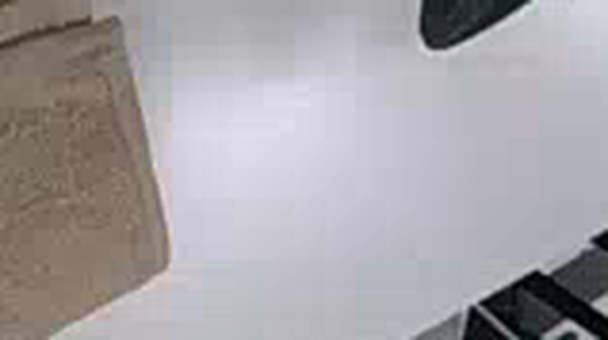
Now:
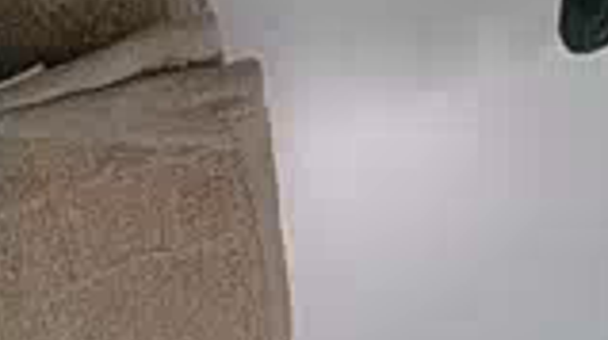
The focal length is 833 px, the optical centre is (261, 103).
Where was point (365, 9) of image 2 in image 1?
[239, 3]
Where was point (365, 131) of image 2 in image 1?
[236, 109]
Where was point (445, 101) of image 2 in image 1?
[308, 85]
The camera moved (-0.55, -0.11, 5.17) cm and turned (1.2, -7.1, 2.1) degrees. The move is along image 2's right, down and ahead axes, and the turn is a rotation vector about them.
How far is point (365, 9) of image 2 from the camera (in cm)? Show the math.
Same point in image 1: (239, 3)
Lens distortion: small
With the camera's turn undone = (239, 3) rotated by (-1.2, 7.1, -2.1) degrees = (339, 19)
Shift in x = 339 - 365 = -26 px
Pixels from centre = 339 - 261 = 78 px
Depth = (focal length · move right - pixels from centre · move ahead) / shift = (833 · (-0.55) - 78 · 5.17) / (-26) = (-458.15 - 403.26) / (-26) = -861.41 / (-26) = 33.1 cm
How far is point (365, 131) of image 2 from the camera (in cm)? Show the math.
Same point in image 1: (236, 109)
Lens distortion: small
With the camera's turn undone = (236, 109) rotated by (-1.2, 7.1, -2.1) degrees = (340, 126)
Shift in x = 340 - 365 = -25 px
Pixels from centre = 340 - 261 = 79 px
Depth = (focal length · move right - pixels from centre · move ahead) / shift = (833 · (-0.55) - 79 · 5.17) / (-25) = (-458.15 - 408.43) / (-25) = -866.58 / (-25) = 34.7 cm
